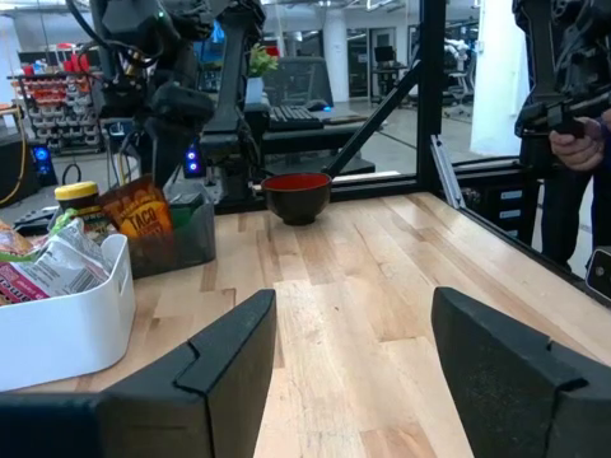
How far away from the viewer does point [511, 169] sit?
82.1cm.
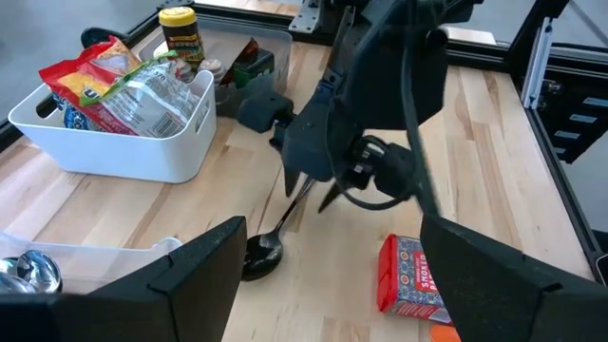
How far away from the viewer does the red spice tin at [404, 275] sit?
27.1cm.
